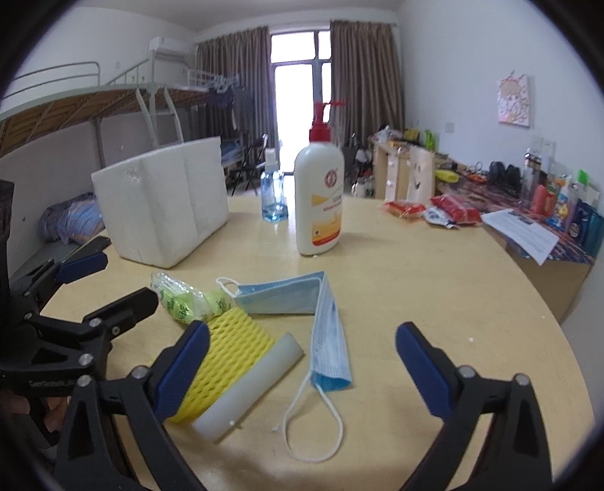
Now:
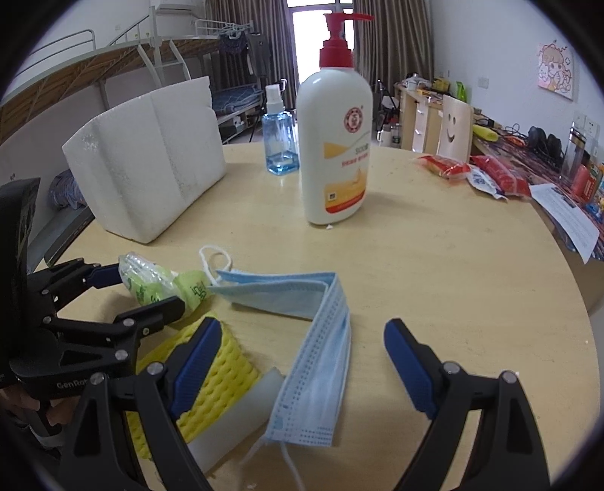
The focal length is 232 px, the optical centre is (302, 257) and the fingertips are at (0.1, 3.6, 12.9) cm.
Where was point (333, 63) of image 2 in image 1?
[318, 139]
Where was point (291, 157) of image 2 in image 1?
[282, 208]
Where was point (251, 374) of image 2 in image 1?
[270, 341]
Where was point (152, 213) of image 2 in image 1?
[176, 243]
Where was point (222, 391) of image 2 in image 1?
[250, 353]
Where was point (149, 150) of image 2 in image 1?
[178, 191]
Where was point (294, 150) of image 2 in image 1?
[284, 202]
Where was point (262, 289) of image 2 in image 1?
[273, 293]
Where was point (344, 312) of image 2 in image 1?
[333, 299]
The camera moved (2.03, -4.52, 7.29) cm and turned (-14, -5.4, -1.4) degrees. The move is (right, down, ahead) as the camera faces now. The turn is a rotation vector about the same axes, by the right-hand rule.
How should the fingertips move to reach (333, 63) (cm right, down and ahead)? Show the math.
Match in image 1: (318, 139)
Lens distortion: too large to triangulate
Depth by eye ≈ 12.8 cm
Right of the camera ≈ 2.3 cm
Down from the camera ≈ -14.6 cm
Offset = (right, down, depth) - fingertips = (2.3, -14.6, 12.8) - (0.1, 3.6, 12.9) = (2.2, -18.2, -0.1) cm
Between the fingers? no
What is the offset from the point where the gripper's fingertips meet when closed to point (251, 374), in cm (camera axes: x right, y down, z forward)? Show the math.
Match in image 1: (270, 341)
Lens distortion: too large to triangulate
Depth by eye ≈ 11.9 cm
Right of the camera ≈ -2.9 cm
Down from the camera ≈ 6.8 cm
Offset = (right, down, depth) - fingertips = (-2.9, 6.8, 11.9) - (0.1, 3.6, 12.9) = (-3.0, 3.2, -1.0) cm
Between the fingers? no
